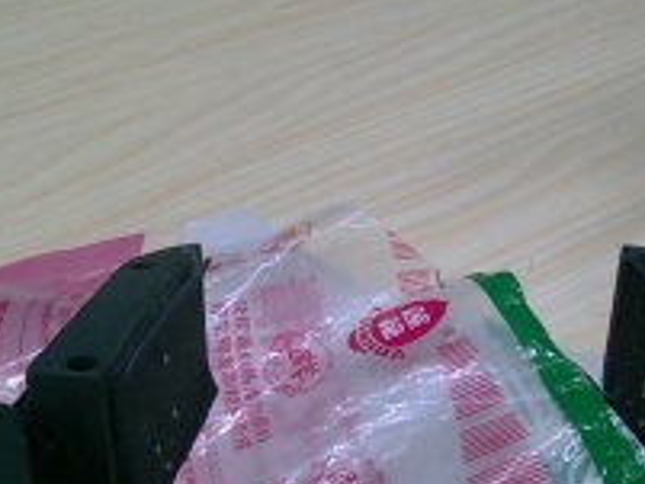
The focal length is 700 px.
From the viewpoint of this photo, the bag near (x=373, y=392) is 7in away.
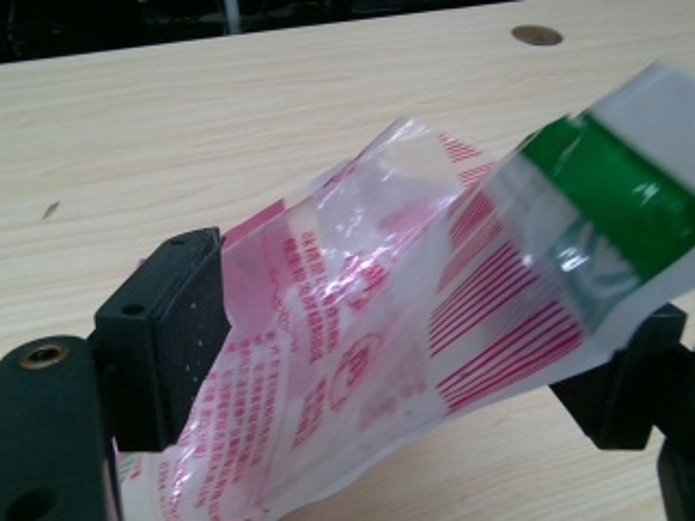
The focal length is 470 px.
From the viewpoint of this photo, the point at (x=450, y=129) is 14in away.
